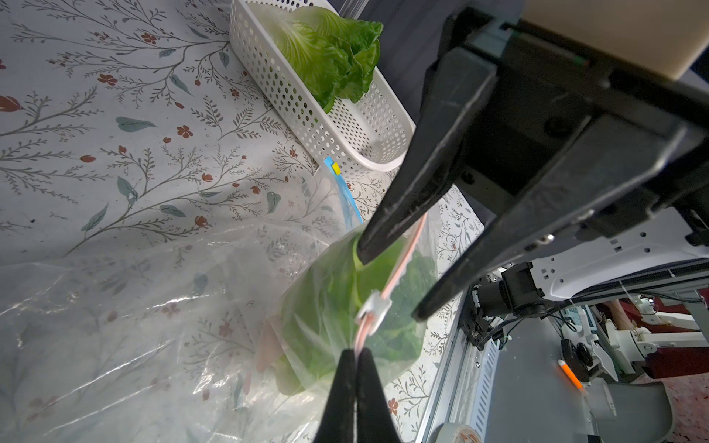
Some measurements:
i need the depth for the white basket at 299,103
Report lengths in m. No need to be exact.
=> 0.35 m
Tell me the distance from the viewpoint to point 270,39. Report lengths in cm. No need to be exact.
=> 32 cm
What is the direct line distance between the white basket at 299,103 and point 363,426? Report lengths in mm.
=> 360 mm
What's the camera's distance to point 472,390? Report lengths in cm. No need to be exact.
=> 42 cm
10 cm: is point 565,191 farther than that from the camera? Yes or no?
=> no
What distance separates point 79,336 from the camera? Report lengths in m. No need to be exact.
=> 0.18 m
